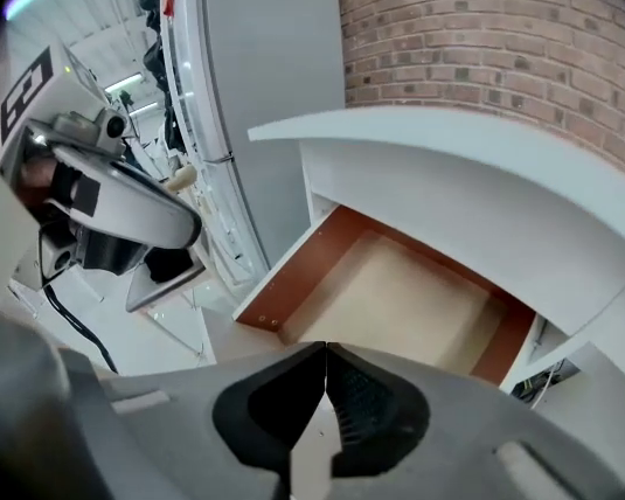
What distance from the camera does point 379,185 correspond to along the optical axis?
5.63 inches

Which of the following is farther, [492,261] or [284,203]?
[284,203]

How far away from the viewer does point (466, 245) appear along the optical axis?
99mm

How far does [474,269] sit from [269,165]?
0.618m

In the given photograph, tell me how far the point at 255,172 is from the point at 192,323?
0.979 meters

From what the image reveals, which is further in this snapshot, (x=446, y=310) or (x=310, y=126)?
(x=446, y=310)

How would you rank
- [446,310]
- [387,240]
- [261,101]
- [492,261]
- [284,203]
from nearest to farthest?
[492,261]
[446,310]
[387,240]
[261,101]
[284,203]

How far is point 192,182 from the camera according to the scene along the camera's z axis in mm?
478

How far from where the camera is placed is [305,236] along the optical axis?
26.9 cm

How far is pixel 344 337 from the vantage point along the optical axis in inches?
10.06

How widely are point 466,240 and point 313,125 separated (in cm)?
12.4

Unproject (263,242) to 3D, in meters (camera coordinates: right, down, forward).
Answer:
(-0.193, -0.030, 0.686)

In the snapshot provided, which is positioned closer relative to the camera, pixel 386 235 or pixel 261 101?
pixel 386 235

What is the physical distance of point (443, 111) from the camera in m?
0.039

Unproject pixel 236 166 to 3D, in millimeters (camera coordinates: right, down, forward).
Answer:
(-237, -259, 506)

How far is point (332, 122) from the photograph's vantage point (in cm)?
7.9

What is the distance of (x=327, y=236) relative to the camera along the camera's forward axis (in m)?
0.288

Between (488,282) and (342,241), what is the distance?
24.3 centimetres

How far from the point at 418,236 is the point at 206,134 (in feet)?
1.881

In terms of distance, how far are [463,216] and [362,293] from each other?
211mm

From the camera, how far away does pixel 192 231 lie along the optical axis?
108 mm

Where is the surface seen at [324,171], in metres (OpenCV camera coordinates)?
(0.013, -0.092, 0.197)

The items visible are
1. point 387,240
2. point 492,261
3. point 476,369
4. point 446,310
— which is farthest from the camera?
point 387,240
